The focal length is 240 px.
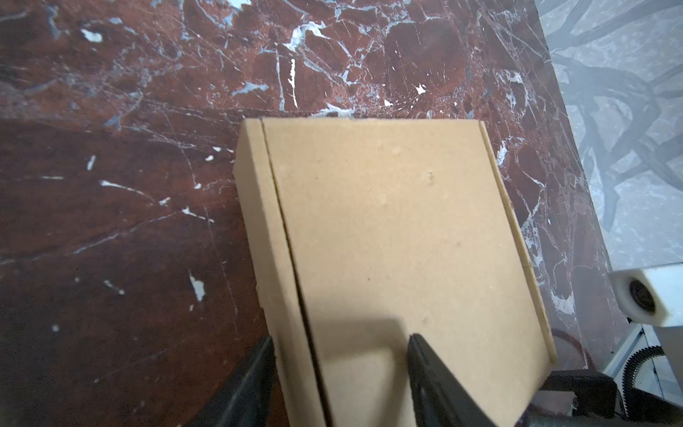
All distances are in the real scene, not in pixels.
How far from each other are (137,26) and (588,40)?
696mm

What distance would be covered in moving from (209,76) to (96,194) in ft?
0.242

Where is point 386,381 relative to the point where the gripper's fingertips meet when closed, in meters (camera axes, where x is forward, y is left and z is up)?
(-0.008, -0.017, -0.008)

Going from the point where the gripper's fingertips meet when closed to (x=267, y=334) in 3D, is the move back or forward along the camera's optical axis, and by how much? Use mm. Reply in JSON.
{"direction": "forward", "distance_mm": 21}

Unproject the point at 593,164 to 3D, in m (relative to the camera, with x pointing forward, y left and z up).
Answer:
(0.453, -0.481, 0.083)

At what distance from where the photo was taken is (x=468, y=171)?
142 millimetres

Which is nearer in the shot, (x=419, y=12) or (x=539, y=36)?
(x=419, y=12)

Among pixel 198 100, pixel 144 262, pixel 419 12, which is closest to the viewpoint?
pixel 144 262

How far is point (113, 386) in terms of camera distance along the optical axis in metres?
0.088

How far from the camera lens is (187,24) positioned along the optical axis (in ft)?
0.414

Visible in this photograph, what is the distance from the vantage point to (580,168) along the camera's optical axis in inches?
16.38

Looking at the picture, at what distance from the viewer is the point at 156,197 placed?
105 millimetres

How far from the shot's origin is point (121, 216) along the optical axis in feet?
0.322

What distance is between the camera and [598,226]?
1.337ft

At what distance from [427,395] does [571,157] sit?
51.2 cm

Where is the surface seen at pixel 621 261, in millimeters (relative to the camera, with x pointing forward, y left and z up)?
(426, -502, -82)

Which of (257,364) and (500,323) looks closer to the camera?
(257,364)

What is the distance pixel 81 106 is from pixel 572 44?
72.7 centimetres

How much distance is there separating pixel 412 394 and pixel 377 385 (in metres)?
0.014

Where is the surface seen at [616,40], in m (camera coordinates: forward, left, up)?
(0.424, -0.490, 0.285)

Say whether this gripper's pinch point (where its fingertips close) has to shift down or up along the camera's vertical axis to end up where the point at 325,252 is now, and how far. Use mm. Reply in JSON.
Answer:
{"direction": "up", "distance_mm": 37}

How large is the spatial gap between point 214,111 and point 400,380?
14.4cm

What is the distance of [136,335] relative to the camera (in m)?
0.094

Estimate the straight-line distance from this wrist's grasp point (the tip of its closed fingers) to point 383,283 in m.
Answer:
0.029

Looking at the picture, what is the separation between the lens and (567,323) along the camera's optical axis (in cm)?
28.0

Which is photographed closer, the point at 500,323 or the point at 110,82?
the point at 110,82

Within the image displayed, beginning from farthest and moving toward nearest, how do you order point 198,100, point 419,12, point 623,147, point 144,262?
point 623,147, point 419,12, point 198,100, point 144,262
